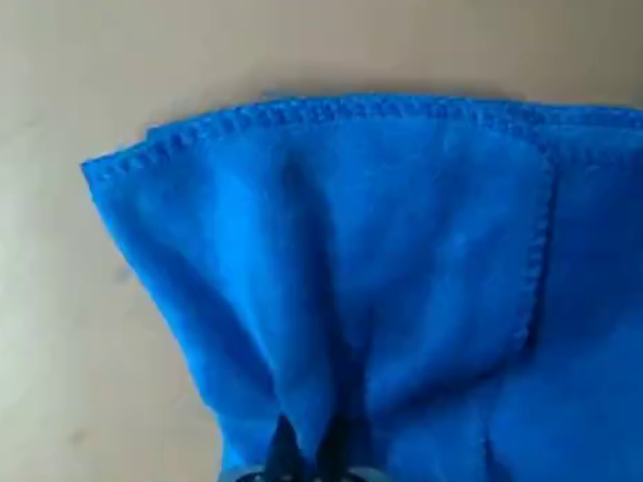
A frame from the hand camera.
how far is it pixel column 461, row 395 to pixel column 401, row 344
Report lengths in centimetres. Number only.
2.6
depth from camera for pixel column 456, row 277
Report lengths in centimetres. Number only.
14.5
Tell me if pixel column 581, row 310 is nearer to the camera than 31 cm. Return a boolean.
True
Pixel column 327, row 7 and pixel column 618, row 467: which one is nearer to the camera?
pixel column 327, row 7
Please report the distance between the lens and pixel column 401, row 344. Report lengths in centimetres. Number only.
14.9
